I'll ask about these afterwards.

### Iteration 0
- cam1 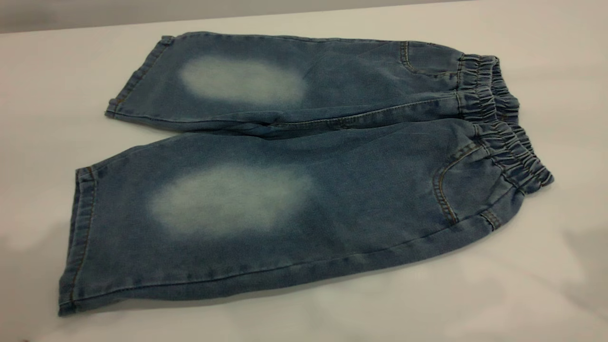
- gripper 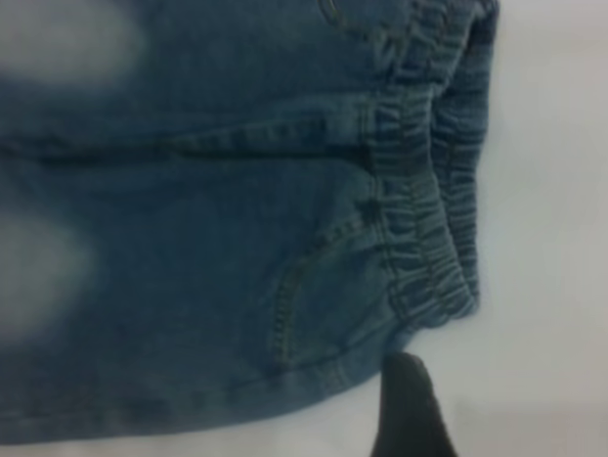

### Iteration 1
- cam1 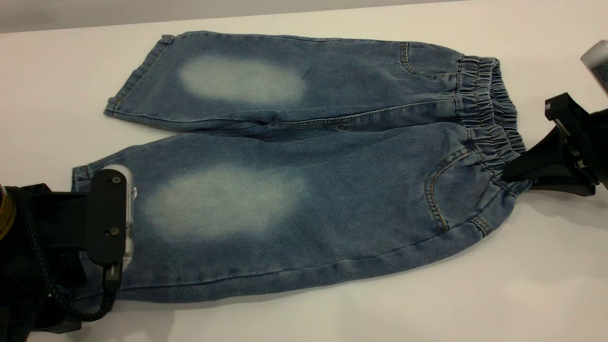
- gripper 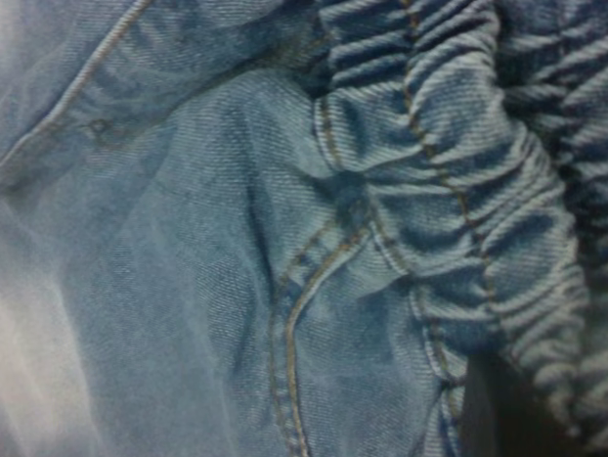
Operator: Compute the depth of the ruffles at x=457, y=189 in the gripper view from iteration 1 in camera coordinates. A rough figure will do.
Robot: 11 centimeters
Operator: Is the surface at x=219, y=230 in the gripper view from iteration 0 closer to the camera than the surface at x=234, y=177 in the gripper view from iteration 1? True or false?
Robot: false
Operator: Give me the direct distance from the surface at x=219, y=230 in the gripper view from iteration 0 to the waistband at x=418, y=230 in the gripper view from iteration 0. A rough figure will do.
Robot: 13 centimeters
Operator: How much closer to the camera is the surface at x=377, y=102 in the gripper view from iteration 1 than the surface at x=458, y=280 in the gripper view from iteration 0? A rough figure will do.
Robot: 23 centimeters
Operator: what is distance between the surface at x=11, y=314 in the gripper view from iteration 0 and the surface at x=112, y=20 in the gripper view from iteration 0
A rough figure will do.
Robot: 23 centimeters
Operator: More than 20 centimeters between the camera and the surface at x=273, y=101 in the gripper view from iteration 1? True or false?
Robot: false
